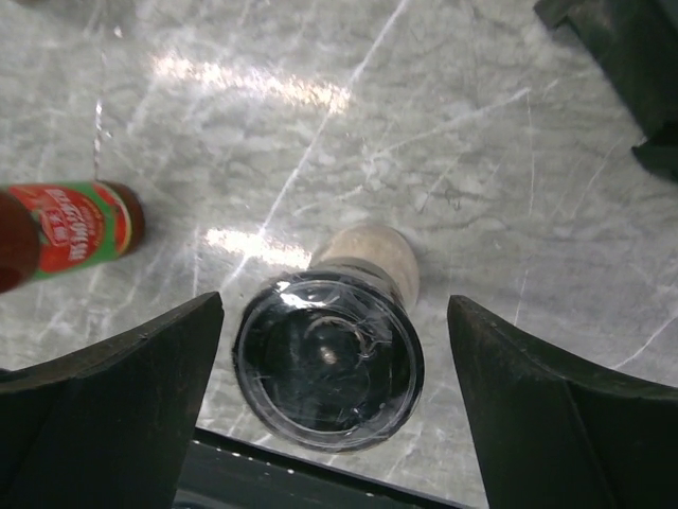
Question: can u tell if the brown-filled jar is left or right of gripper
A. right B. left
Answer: B

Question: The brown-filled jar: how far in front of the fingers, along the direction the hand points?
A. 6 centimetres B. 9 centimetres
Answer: A

